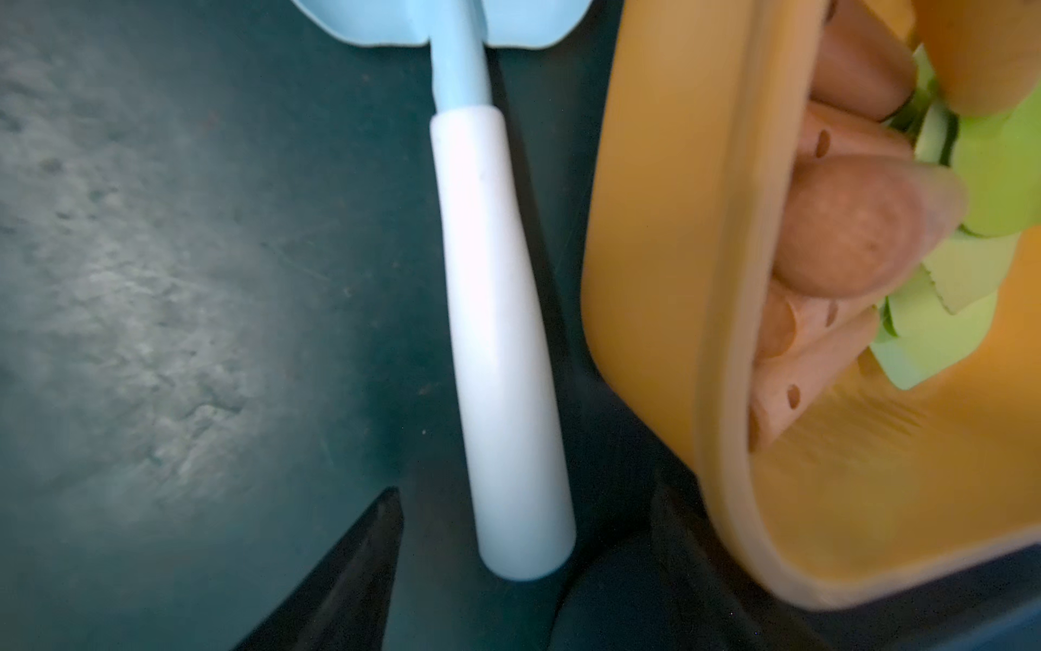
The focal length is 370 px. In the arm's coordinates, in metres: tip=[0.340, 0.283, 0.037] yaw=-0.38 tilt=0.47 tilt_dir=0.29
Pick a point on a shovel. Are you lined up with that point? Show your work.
Shovel: at (500, 353)
Going straight down, the gripper lands at: (539, 519)
Gap right in the image: about -0.010 m
Gap up in the image: about 0.042 m
Image right, in the arm's axes = (cos(yaw), sin(yaw)) = (cos(-0.38), sin(-0.38)) = (0.929, -0.371)
Image up, in the arm's axes = (-sin(yaw), cos(yaw)) = (0.371, 0.929)
Move = gap right * image right + gap up * image up = -0.010 * (0.929, -0.371) + 0.042 * (0.371, 0.929) = (0.006, 0.043) m
Goal = tip + move = (0.340, 0.283) + (0.006, 0.043) = (0.346, 0.326) m
Length of the move = sqrt(0.006^2 + 0.043^2) = 0.043 m
Lined up (within 0.02 m)? 0.043 >= 0.02, so no
